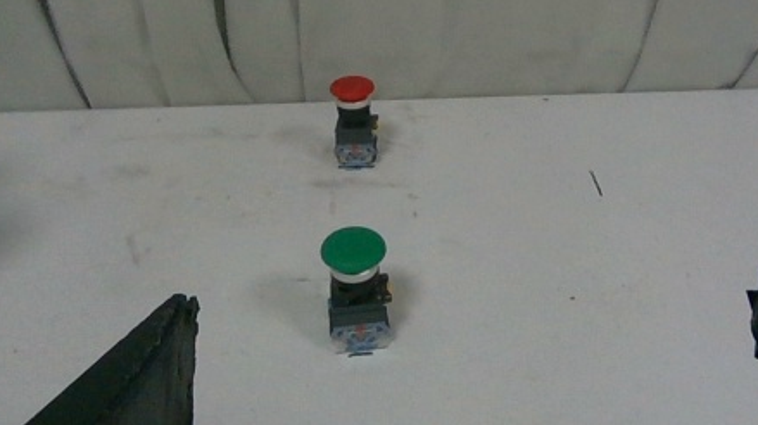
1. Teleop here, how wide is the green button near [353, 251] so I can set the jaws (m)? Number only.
0.04
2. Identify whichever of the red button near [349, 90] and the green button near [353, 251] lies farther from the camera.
red button
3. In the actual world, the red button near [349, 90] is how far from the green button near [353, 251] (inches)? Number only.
8
